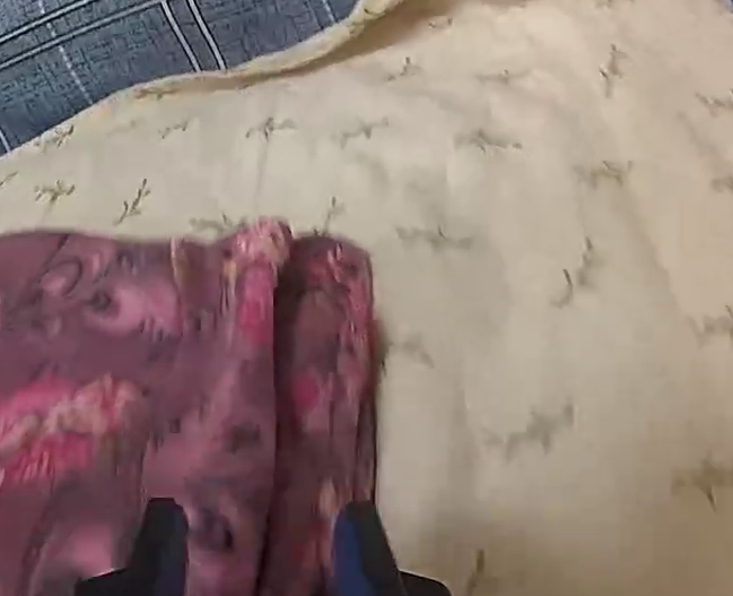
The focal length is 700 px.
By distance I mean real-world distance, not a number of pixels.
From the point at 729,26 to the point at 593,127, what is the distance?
0.276 feet

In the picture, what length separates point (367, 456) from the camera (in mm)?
183

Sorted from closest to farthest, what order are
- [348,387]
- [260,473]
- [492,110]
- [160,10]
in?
1. [260,473]
2. [348,387]
3. [492,110]
4. [160,10]

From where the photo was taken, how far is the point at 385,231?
242 millimetres

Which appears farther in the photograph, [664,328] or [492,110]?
[492,110]

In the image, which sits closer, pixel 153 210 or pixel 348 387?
pixel 348 387

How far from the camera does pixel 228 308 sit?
19.7 cm

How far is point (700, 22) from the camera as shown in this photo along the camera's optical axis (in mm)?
255

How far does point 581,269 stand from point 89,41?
0.309 m

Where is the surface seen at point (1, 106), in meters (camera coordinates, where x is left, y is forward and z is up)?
(0.226, 0.386, 0.125)

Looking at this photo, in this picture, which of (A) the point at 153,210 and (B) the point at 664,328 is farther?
(A) the point at 153,210

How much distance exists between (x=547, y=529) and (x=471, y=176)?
13.3cm

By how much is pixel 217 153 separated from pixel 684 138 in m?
0.203

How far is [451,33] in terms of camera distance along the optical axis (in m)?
0.323

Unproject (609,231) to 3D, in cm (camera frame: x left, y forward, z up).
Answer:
(-8.0, 21.8, 2.2)

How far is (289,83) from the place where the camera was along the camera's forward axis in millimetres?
337

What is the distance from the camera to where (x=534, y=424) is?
18.2 centimetres

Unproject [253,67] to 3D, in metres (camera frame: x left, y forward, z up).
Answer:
(0.058, 0.359, 0.125)

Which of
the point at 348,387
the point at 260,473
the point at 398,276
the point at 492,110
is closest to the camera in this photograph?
the point at 260,473

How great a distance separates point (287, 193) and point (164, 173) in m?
0.074

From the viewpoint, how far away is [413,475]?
17.7 cm

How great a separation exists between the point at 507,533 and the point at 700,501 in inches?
2.00

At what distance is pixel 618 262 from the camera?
0.209 meters
